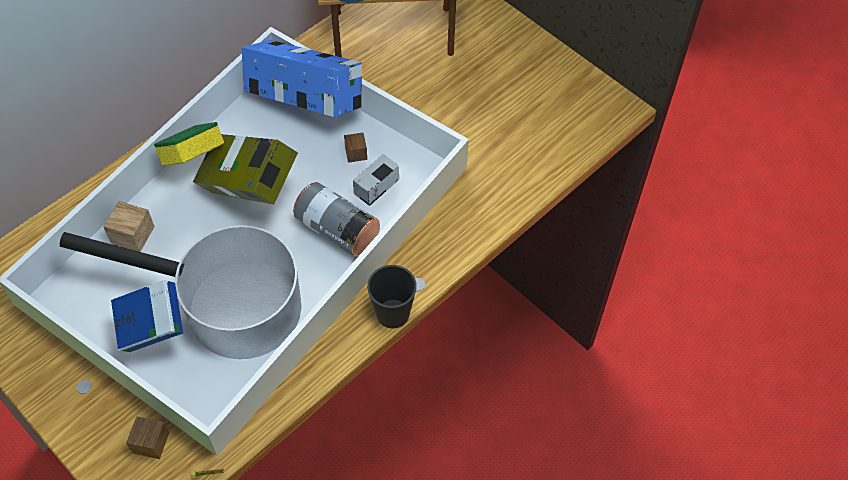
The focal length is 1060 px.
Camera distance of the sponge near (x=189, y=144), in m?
1.58 m
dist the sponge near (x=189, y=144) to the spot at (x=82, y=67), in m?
0.28 m
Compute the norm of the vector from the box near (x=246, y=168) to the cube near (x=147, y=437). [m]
0.41 m
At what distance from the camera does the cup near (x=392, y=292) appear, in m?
1.55 m
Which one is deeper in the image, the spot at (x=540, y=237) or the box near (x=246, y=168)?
the spot at (x=540, y=237)
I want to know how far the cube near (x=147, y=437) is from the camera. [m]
1.41 m
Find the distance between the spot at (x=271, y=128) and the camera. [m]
1.74 m
